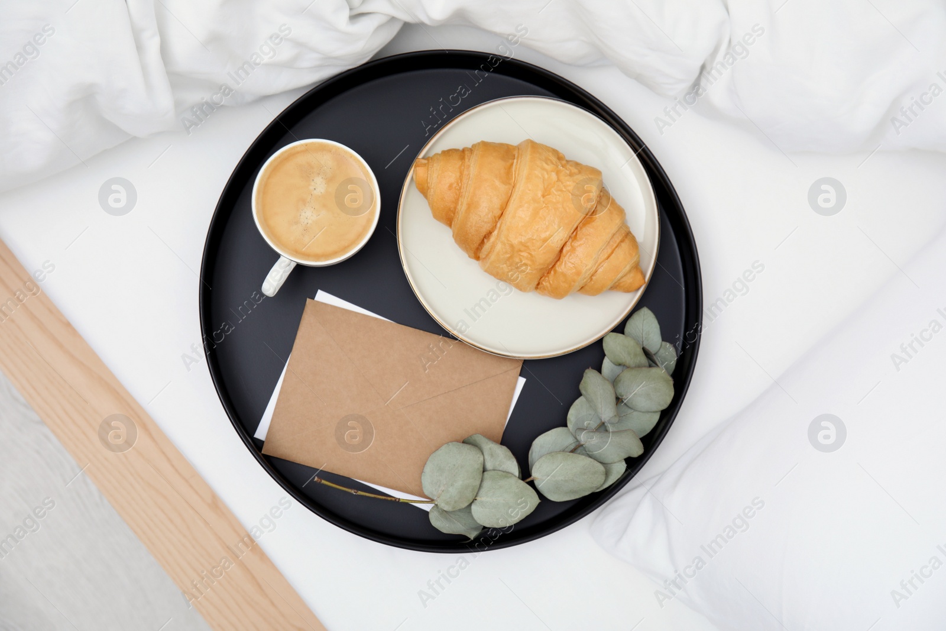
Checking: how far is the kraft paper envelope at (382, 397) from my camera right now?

about 46.7 cm

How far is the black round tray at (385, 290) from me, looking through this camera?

about 46.9 cm

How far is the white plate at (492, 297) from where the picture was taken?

about 45.4 cm

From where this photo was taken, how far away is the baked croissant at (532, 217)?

about 40.6 cm

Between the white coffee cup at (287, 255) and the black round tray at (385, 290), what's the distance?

about 7.5 cm

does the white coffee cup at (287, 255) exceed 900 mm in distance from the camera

no

